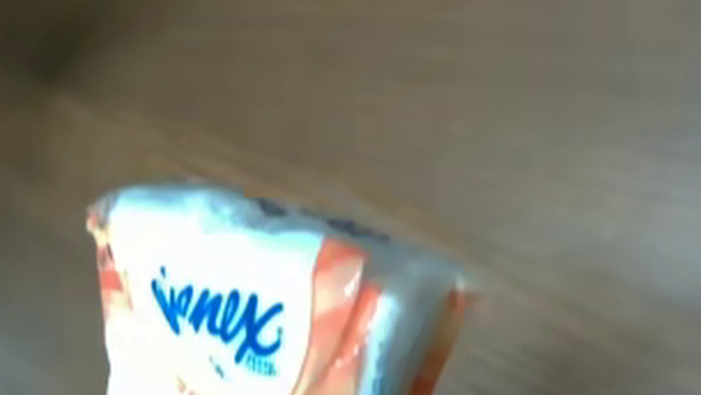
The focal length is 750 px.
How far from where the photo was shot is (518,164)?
28.0cm

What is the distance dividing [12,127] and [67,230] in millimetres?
81

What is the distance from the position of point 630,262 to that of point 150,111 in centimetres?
23.4

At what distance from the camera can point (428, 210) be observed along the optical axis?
0.292 metres

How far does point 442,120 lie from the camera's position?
0.974 ft

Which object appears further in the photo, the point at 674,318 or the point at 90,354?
the point at 90,354

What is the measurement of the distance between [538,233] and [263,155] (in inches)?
4.99

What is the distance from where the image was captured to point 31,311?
1.256 ft

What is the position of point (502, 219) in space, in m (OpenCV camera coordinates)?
(0.056, 0.008, 0.279)

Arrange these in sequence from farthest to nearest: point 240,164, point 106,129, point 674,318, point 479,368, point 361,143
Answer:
point 106,129 → point 240,164 → point 361,143 → point 479,368 → point 674,318

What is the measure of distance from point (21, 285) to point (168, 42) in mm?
152

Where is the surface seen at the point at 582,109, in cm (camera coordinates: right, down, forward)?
(8.3, -3.1, 27.3)

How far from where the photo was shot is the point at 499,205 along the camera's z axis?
0.280 metres

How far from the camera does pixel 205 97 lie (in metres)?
0.354

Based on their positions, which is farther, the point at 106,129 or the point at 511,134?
the point at 106,129

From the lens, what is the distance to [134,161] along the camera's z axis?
0.367 m

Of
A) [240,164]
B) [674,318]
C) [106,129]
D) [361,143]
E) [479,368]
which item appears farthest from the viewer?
[106,129]

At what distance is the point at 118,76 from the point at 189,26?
0.161ft

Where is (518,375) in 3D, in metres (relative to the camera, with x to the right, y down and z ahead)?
(0.059, 0.064, 0.265)

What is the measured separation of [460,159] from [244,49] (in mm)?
121

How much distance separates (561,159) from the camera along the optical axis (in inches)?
10.75

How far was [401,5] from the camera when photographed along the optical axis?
31.6cm

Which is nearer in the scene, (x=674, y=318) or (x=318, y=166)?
(x=674, y=318)
